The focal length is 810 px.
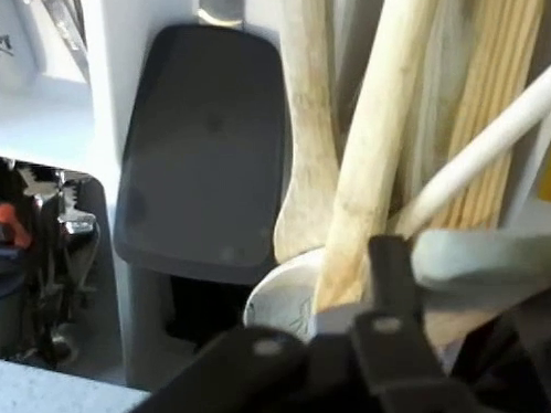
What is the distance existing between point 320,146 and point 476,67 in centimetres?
7.2

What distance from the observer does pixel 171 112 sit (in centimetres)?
38.1

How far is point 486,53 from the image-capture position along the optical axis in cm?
29.0

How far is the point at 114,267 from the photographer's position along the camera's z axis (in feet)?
1.619

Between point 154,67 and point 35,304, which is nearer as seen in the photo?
point 154,67

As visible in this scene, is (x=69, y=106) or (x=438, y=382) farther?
(x=69, y=106)

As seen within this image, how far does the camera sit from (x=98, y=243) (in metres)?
0.426

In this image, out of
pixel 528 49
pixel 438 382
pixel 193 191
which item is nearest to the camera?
pixel 438 382

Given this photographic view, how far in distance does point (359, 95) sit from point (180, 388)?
239 mm

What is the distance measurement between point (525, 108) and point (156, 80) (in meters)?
0.171

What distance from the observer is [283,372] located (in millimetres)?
116

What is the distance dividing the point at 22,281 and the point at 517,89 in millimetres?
278

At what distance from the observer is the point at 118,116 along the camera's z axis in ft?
1.221

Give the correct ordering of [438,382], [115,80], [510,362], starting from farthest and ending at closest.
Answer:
[510,362] → [115,80] → [438,382]

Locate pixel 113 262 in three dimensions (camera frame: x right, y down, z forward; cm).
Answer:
(-9.6, 3.3, 48.7)

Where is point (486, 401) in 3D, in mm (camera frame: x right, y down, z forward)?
(136, 126, 517)

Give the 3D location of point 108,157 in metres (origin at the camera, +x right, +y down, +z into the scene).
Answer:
(-0.079, -0.023, 0.387)

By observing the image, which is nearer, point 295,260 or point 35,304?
point 295,260

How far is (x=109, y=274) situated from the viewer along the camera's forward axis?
0.498 metres

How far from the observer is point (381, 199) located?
341mm

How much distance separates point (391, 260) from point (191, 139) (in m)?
0.243

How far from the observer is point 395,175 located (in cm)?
34.5

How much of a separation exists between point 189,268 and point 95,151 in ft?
0.237
